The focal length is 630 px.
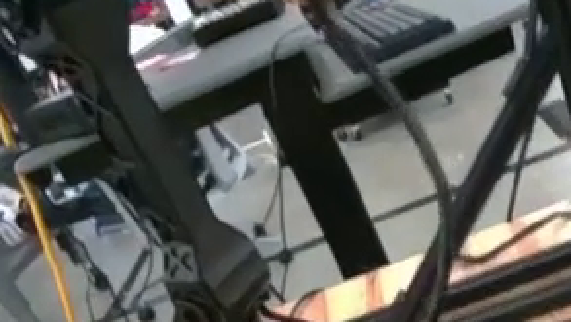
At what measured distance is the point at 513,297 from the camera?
0.542m

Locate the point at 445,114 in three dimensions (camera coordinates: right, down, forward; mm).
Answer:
(861, -251, 3363)

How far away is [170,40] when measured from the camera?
5.222 ft

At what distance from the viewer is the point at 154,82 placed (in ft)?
3.638

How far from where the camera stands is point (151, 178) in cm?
50.9

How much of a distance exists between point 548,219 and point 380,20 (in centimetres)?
52.1

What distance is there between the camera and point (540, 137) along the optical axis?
2612 mm

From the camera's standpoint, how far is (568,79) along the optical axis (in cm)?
46.0

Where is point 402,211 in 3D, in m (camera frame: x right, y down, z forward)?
(0.477, 0.205, 2.528)

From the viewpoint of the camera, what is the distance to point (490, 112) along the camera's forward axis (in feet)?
10.247

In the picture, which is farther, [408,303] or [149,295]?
[149,295]

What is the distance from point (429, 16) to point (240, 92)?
29.8cm

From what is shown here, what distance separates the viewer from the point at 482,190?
490 millimetres

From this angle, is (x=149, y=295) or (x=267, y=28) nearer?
(x=267, y=28)

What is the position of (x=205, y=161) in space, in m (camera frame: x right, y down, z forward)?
(-0.301, 0.007, 2.564)

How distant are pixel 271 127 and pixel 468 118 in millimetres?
2413

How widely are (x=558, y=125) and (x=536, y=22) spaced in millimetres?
2396

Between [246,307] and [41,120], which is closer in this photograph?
[246,307]

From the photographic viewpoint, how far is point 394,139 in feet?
10.983

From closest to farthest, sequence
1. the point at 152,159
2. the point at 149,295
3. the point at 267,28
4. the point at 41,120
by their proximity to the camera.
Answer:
the point at 152,159
the point at 41,120
the point at 267,28
the point at 149,295

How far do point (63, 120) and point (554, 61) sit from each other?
0.679 meters

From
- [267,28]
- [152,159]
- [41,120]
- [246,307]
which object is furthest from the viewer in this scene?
[267,28]

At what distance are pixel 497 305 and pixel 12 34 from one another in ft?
1.428
